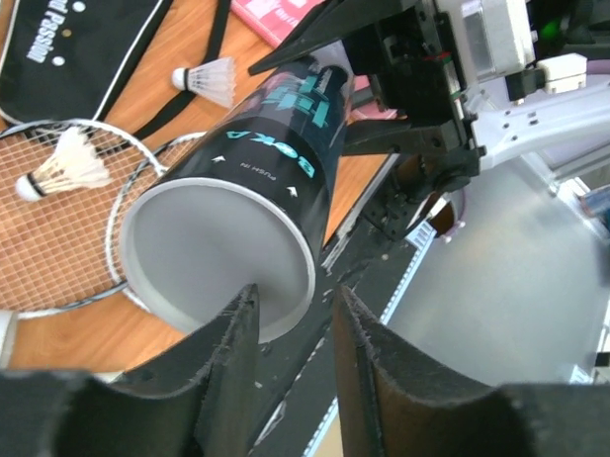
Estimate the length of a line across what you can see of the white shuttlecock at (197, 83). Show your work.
Actual size ~ 7.7 cm
Opposite edges: (173, 83), (234, 83)
Size in the image = 234 - 173 = 61 px
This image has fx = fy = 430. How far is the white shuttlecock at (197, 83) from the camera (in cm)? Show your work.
Depth = focal length * actual size / size in the image = 430 * 7.7 / 61 = 54.3 cm
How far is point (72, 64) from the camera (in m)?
0.485
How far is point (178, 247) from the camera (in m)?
0.143
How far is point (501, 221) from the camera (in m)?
0.739
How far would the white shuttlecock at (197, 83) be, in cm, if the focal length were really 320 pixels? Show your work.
Depth = focal length * actual size / size in the image = 320 * 7.7 / 61 = 40.4 cm
